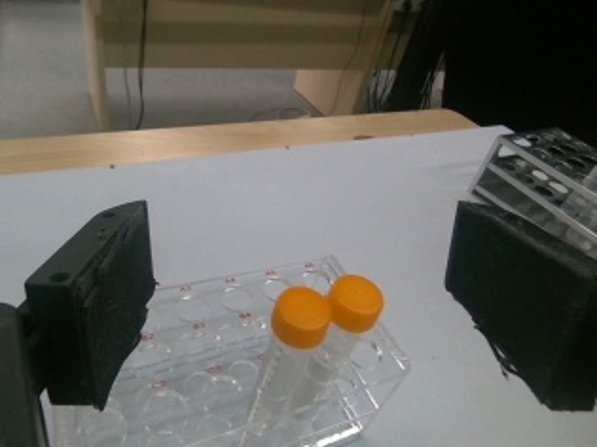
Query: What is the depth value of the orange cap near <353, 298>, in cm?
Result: 15.6 centimetres.
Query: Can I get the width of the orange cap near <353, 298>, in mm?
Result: 19 millimetres.
